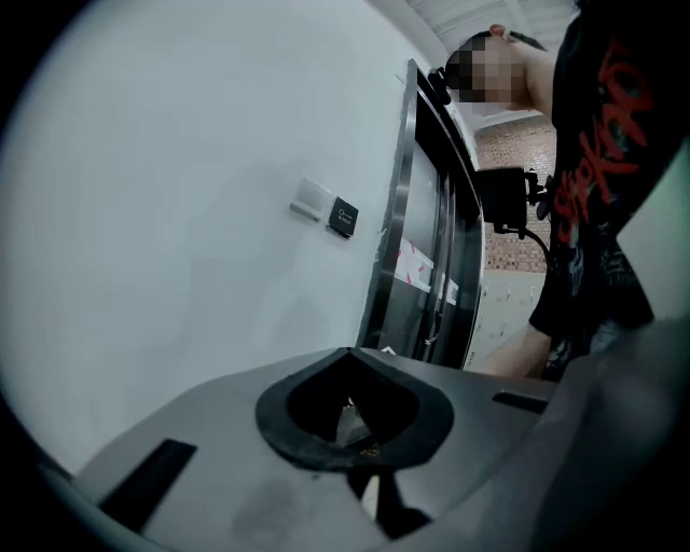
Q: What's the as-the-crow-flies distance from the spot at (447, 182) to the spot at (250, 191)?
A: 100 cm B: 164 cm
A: B: 164 cm
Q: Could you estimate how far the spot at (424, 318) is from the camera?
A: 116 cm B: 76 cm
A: A: 116 cm
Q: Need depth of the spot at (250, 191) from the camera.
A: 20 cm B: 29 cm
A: B: 29 cm
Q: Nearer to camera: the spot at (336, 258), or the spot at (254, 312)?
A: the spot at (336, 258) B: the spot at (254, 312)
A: B: the spot at (254, 312)
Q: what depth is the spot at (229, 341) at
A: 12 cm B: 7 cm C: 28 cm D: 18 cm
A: C: 28 cm
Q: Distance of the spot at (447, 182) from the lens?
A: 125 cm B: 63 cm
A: A: 125 cm
